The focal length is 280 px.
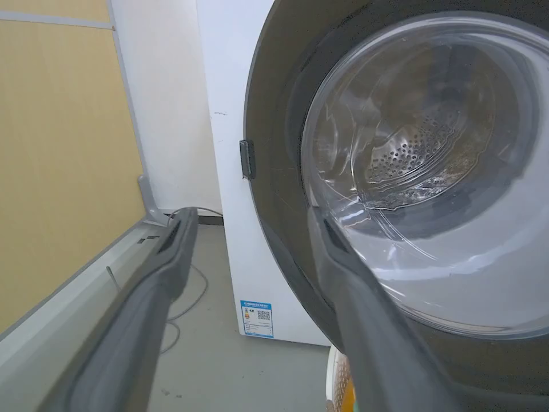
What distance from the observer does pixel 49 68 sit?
67.4cm

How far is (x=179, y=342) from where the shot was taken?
0.691m

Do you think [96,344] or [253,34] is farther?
[253,34]

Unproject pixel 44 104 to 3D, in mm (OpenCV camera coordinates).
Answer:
(-601, -265, 676)

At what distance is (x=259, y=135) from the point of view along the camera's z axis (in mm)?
409

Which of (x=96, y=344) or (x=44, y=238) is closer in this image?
(x=96, y=344)

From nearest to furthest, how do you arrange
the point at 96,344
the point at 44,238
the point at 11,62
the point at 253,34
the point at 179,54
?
the point at 96,344
the point at 253,34
the point at 11,62
the point at 44,238
the point at 179,54

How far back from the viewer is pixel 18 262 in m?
0.654

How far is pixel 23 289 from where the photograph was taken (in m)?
0.670

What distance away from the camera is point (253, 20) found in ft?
1.196

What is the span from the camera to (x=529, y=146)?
39.4 cm

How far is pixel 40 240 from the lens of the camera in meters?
0.709

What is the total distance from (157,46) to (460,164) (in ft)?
3.069

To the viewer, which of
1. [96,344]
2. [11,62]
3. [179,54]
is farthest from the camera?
[179,54]

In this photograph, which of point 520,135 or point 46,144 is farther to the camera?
point 46,144

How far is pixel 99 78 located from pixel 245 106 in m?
0.716

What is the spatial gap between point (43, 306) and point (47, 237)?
0.644 ft

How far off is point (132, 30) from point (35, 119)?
444 mm

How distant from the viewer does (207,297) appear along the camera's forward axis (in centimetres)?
82.0

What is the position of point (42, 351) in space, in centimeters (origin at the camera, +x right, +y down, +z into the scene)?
(-60.0, 37.8, 67.8)

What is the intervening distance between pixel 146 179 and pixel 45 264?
46.7 cm

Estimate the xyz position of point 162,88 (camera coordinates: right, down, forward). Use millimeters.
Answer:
(-395, -412, 951)

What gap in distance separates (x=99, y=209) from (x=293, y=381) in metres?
0.775
